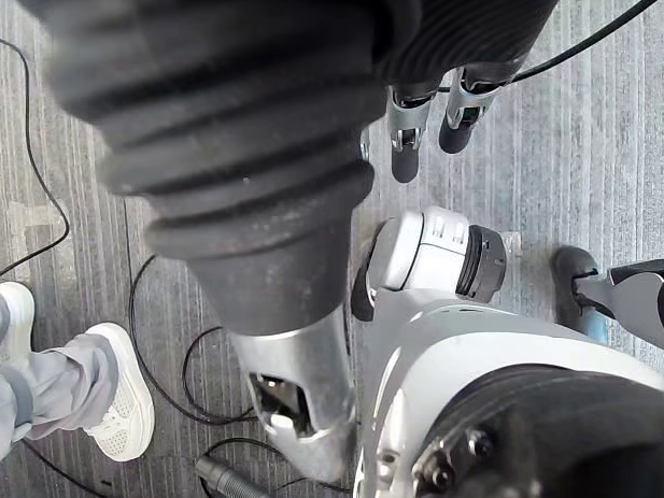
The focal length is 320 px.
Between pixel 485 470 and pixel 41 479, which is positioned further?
pixel 41 479

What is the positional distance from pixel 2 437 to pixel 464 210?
0.758 metres

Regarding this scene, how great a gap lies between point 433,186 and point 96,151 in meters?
0.668

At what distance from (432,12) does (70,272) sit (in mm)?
817

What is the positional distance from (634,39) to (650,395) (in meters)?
0.767

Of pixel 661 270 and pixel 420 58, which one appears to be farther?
pixel 661 270

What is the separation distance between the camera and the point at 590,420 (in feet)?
0.264

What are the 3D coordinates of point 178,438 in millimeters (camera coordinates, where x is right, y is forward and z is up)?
(-316, 639, -389)

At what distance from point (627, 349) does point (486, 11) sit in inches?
29.19

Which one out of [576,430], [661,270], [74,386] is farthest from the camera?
[74,386]

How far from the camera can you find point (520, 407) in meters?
0.086

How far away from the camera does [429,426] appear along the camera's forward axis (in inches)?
4.04

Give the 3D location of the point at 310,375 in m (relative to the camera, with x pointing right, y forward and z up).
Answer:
(-0.005, 0.067, -0.027)

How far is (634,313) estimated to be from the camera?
40.5 centimetres

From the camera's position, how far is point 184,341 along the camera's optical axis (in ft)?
2.078

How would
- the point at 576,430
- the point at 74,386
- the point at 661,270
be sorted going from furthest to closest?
the point at 74,386
the point at 661,270
the point at 576,430

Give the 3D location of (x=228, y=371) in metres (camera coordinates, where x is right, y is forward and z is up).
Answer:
(-0.205, 0.627, -0.243)

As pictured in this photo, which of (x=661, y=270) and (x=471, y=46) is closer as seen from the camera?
(x=471, y=46)

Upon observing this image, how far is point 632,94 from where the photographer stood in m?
0.582

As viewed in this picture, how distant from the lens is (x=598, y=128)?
58.7cm

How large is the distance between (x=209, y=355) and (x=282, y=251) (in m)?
0.655

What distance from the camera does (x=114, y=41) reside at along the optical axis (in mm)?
41

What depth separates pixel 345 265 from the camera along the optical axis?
0.224ft
